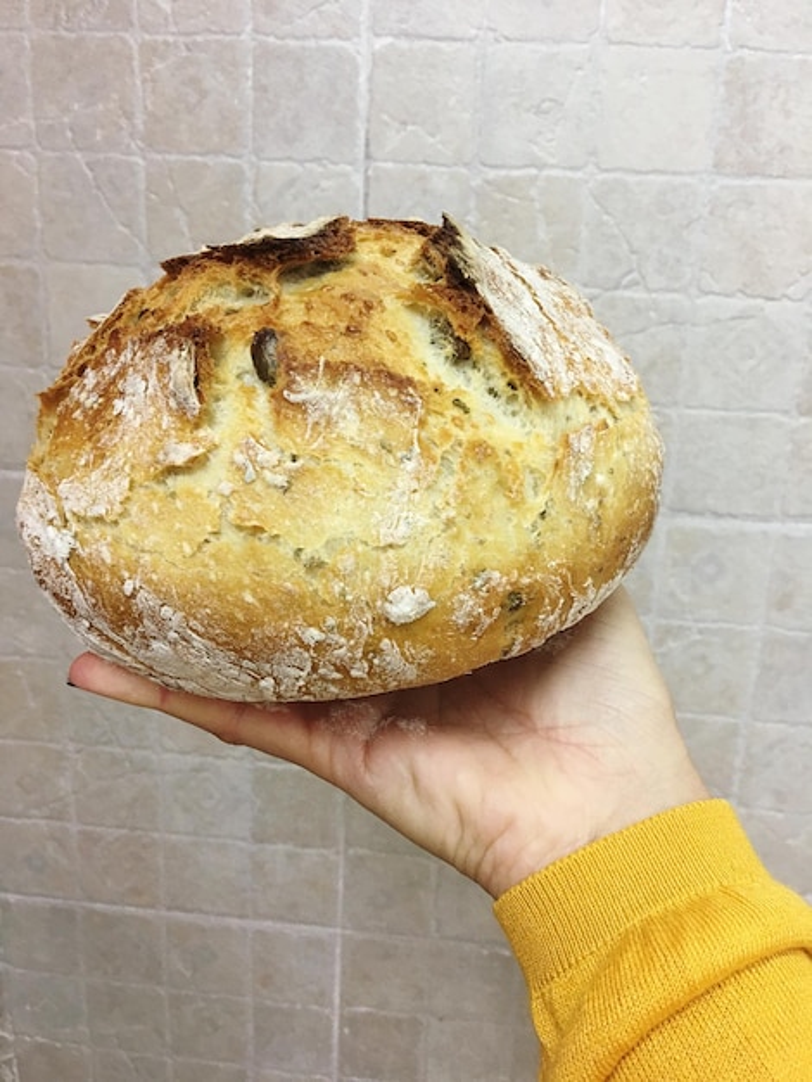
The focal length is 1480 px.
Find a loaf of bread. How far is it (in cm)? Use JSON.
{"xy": [339, 467], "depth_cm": 38.5}
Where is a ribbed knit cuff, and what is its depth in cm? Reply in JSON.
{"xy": [622, 884], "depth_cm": 43.2}
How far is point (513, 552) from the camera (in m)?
0.394
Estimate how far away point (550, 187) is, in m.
0.561
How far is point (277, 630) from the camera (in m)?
0.390
